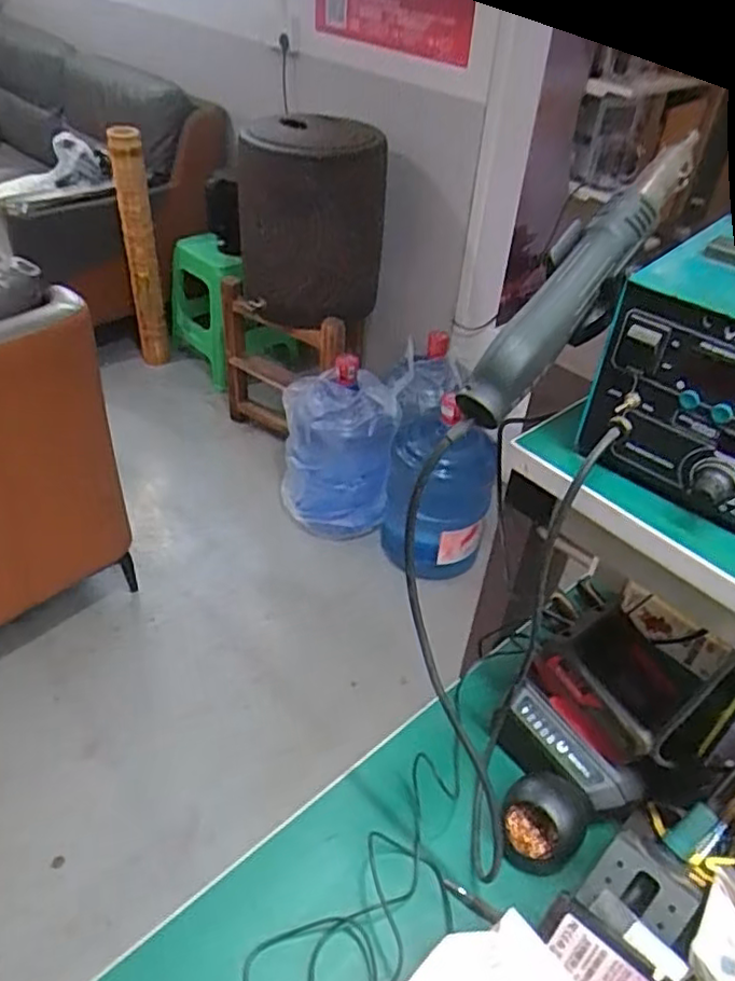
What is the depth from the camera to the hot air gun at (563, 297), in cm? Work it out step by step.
Edge pixels: (693, 131), (486, 429)
True span across the line of sight ~ 23.1 cm
Apparent span = sqrt((693 - 486)**2 + (429 - 131)**2) = 363 px
Focal length ~ 700 px
Depth = focal length * true span / apparent span = 700 * 23.1 / 363 = 44.5 cm
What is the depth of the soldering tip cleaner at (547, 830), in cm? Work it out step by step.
Edge pixels: (546, 771), (546, 876)
True span across the line of sight ~ 8.8 cm
Apparent span = 876 - 771 = 105 px
Depth = focal length * true span / apparent span = 700 * 8.8 / 105 = 58.7 cm
